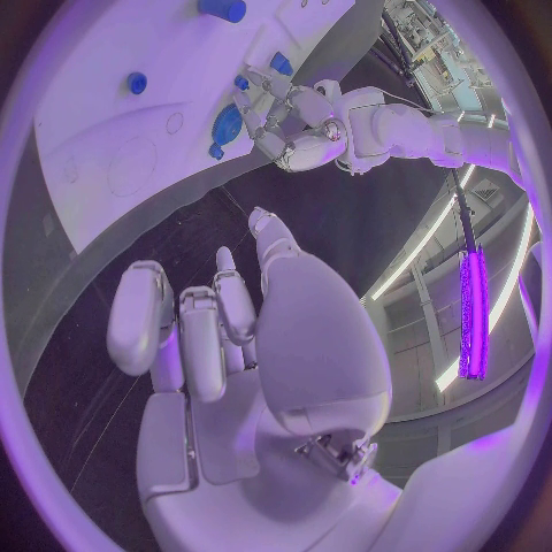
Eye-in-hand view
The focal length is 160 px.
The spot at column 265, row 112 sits 0.27 m from the camera.
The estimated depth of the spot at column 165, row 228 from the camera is 0.53 m.
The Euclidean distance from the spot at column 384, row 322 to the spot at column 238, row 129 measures 2.85 m.
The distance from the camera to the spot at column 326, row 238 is 0.98 m.
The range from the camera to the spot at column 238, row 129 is 0.22 m.
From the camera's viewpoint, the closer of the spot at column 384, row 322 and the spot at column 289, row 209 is the spot at column 289, row 209.
